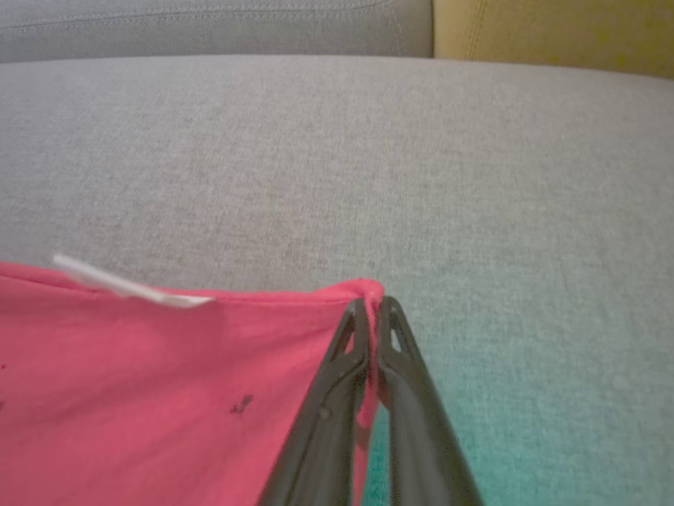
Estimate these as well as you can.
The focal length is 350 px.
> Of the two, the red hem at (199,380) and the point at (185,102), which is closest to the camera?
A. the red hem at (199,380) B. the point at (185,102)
A.
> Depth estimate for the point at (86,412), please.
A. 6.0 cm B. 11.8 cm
B.
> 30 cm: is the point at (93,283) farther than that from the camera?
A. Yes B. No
B.
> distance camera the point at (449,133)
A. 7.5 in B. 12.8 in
A.
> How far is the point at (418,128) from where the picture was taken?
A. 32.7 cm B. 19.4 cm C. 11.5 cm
B.
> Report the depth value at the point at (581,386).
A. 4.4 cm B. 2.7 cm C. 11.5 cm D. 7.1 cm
C.
